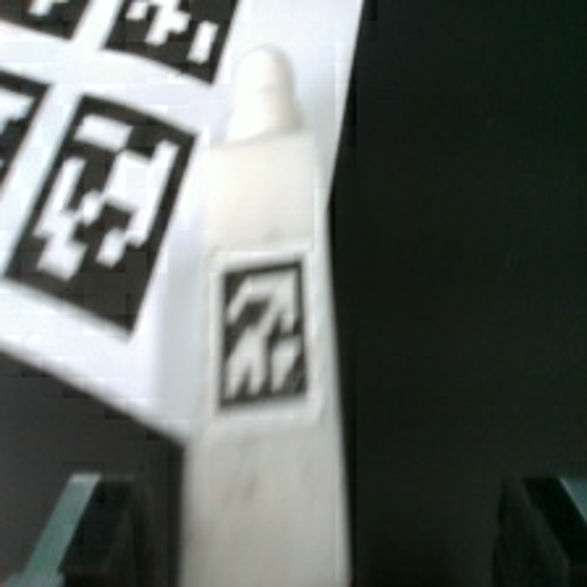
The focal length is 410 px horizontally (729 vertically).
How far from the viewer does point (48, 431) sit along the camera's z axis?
118 mm

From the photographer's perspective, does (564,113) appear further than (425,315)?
Yes

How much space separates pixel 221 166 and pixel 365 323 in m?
0.05

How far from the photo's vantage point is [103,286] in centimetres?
13.2

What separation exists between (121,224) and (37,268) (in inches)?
1.06

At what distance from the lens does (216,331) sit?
9.4cm

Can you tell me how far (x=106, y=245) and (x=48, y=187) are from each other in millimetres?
28

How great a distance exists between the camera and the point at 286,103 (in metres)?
0.12

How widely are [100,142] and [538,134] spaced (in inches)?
6.18

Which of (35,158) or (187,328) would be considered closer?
(187,328)

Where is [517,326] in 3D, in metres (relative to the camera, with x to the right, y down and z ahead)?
(0.066, 0.006, 0.124)

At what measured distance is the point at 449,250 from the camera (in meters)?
0.13

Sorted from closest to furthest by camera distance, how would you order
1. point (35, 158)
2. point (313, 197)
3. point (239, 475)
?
point (239, 475) → point (313, 197) → point (35, 158)

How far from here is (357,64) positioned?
0.16 meters

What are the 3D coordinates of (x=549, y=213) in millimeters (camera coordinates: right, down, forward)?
(83, -14, 137)

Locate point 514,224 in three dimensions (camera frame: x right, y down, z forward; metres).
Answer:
(0.071, -0.012, 0.136)

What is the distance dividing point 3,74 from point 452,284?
0.575 ft

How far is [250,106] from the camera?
4.86 inches

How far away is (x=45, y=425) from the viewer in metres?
0.12

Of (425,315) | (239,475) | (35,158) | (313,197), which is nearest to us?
(239,475)

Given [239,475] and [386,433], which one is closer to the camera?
[239,475]

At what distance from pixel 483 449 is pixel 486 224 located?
45mm

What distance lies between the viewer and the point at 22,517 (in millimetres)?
110
